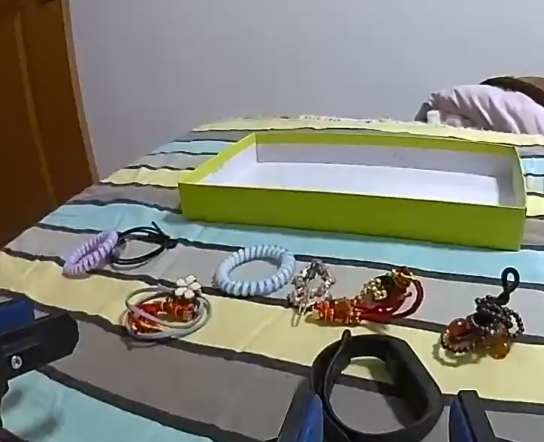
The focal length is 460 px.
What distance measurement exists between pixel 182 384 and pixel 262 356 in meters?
0.045

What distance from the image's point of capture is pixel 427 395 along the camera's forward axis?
0.177 metres

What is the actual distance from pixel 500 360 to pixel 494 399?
2.9cm

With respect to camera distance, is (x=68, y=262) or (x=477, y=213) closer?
(x=477, y=213)

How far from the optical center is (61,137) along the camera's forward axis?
1.138m

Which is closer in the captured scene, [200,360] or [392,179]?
[200,360]

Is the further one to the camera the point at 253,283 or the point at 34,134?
the point at 34,134

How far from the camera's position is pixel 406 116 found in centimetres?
152.8

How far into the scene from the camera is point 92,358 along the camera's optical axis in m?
0.253

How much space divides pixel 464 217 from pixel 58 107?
110.8 cm

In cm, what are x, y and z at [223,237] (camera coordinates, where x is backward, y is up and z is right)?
(-36.6, -1.3, -3.8)

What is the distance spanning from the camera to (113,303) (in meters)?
0.304

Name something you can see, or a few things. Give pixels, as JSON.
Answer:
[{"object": "black band", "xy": [378, 401]}]

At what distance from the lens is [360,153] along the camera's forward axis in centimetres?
46.9

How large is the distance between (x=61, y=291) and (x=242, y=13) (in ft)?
4.088

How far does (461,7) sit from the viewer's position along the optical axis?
136.5cm

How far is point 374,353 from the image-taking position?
0.218 meters

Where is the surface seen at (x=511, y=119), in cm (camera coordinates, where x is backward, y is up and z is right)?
(-68.4, 18.2, 38.5)
